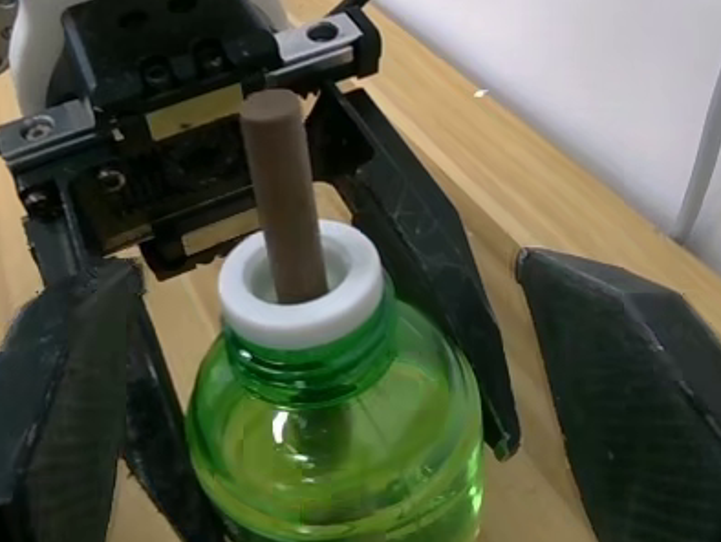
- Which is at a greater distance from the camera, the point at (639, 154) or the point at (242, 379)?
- the point at (639, 154)
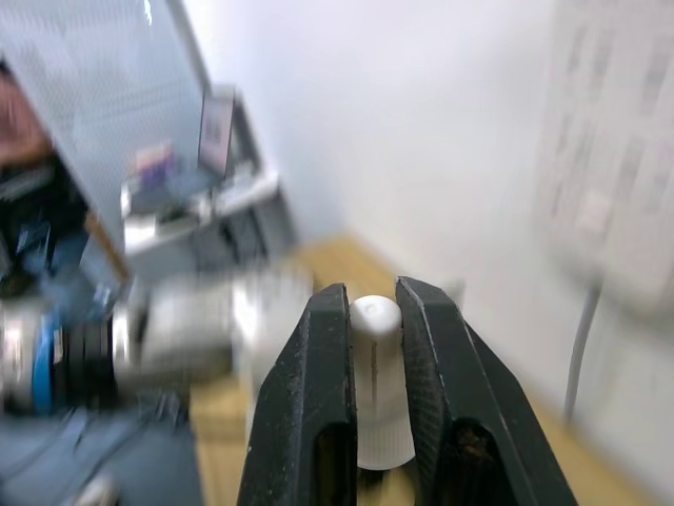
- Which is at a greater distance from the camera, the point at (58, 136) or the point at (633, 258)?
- the point at (58, 136)
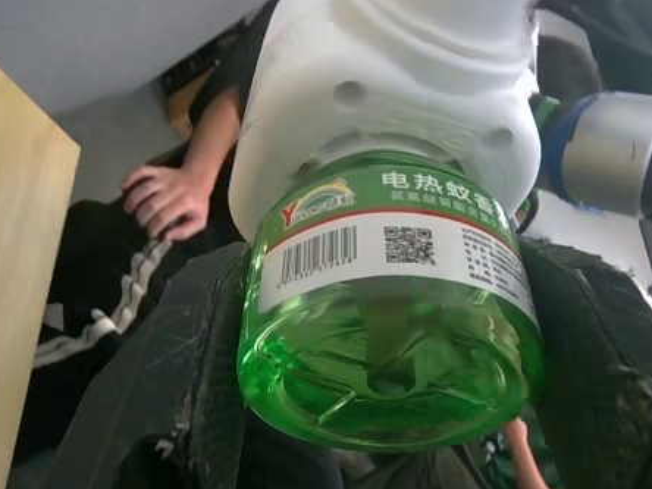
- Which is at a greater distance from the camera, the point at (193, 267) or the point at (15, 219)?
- the point at (15, 219)
